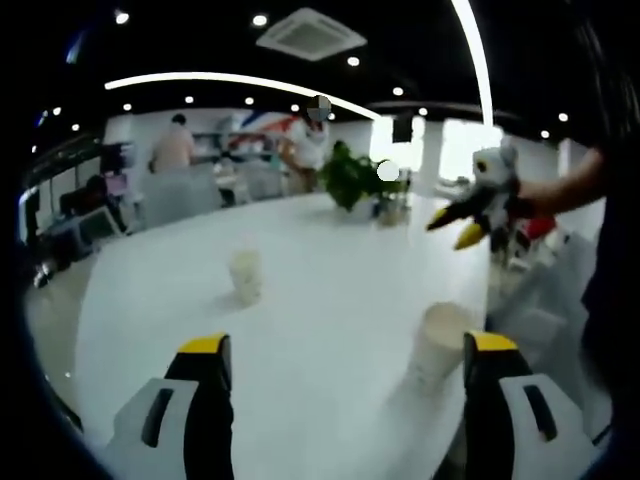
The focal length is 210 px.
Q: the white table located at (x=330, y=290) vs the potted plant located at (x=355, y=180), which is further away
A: It would be the potted plant.
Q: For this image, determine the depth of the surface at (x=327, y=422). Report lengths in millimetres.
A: It's 176mm away.
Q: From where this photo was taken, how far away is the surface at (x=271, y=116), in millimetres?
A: Around 4717mm.
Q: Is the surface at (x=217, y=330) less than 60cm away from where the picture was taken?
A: Yes.
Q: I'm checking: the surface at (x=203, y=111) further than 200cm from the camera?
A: Yes.
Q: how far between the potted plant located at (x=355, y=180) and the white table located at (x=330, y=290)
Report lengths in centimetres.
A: Roughly 50.9cm in a straight line.
